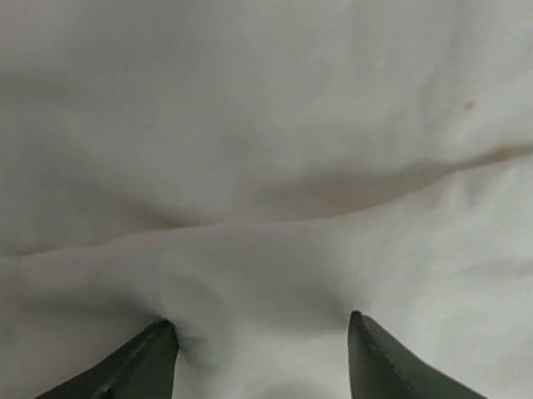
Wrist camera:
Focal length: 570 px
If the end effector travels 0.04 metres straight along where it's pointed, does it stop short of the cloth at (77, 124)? No
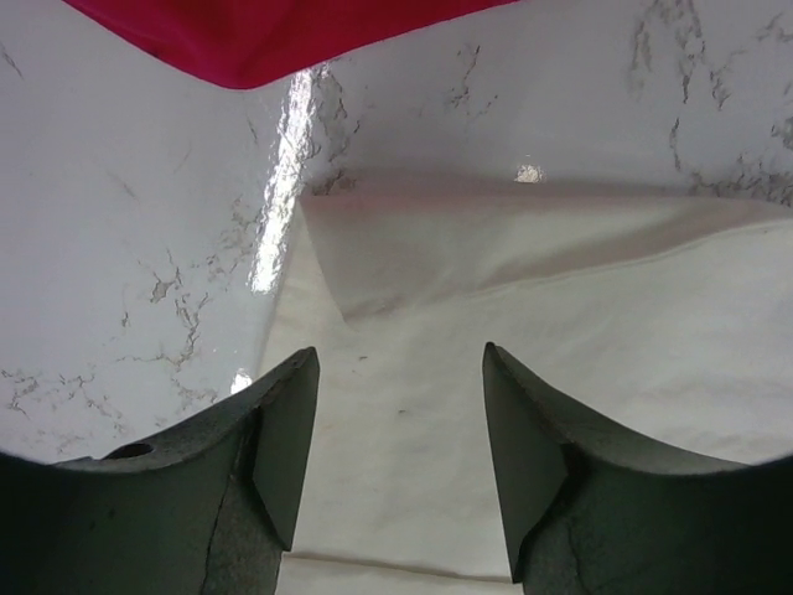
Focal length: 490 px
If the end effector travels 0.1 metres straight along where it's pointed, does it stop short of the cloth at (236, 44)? No
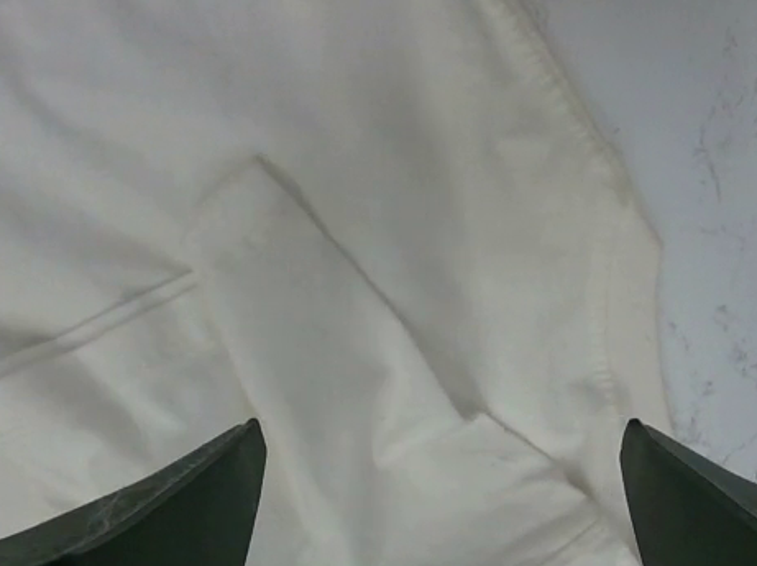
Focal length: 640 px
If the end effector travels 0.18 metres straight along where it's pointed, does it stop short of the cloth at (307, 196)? No
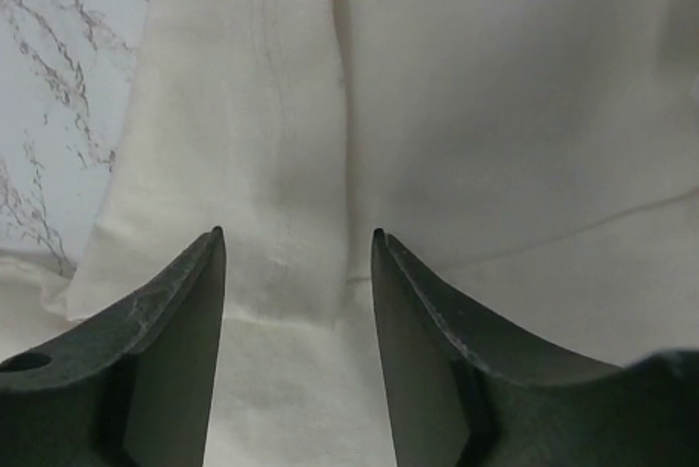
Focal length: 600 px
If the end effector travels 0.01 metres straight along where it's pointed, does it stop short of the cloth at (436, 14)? Yes
